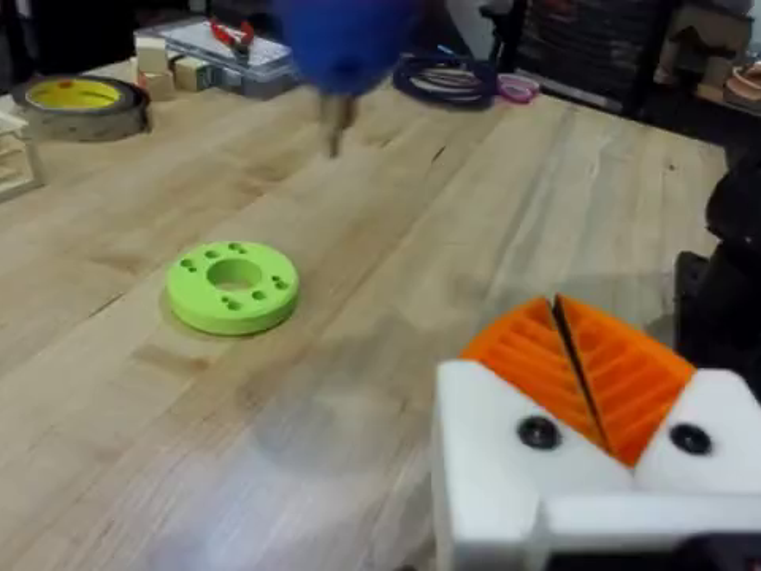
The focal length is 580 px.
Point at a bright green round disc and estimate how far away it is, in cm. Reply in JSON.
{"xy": [233, 278], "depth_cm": 42.2}
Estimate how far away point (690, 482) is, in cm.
10.9
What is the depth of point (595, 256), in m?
0.553
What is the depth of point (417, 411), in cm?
36.2
